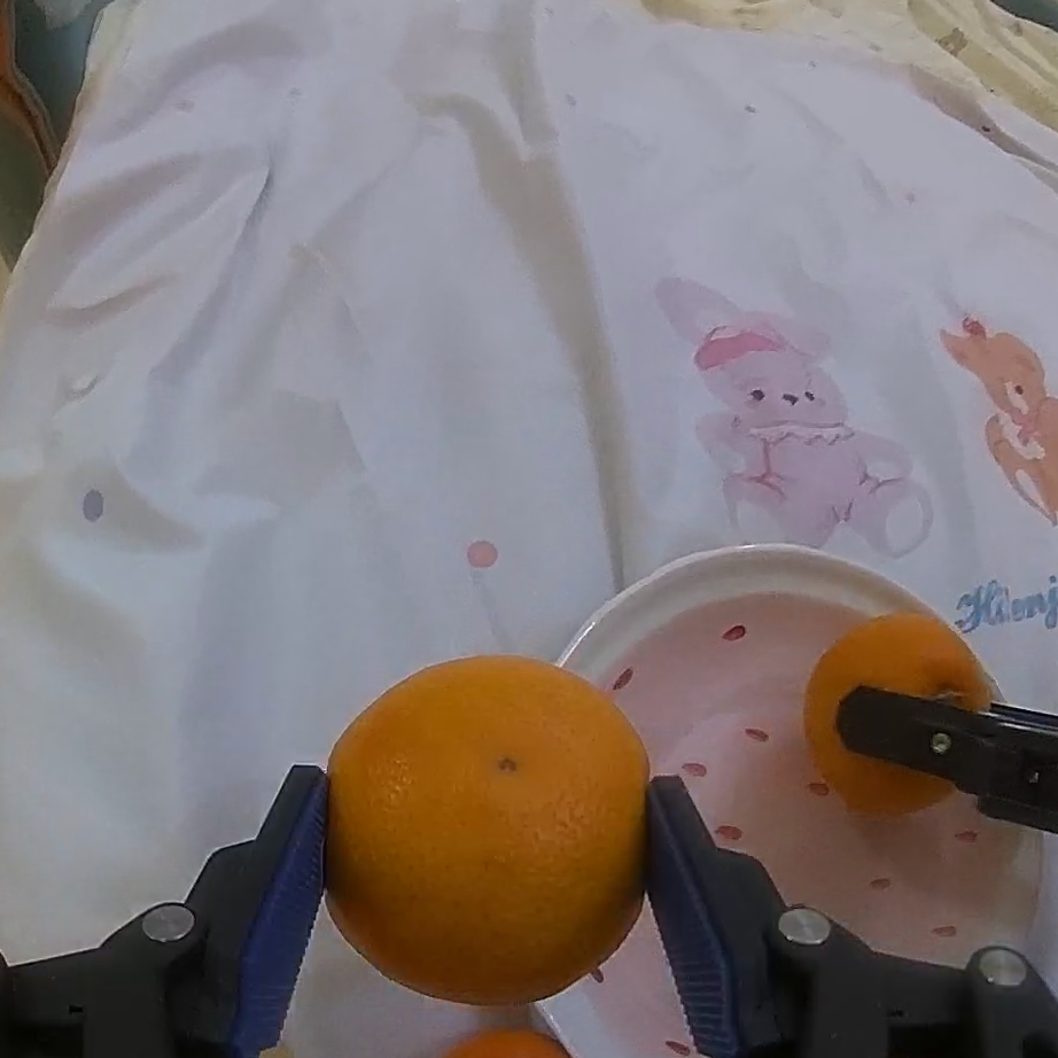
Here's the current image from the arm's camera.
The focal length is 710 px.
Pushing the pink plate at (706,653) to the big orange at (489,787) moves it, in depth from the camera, closer
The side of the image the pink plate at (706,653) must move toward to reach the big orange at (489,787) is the left.
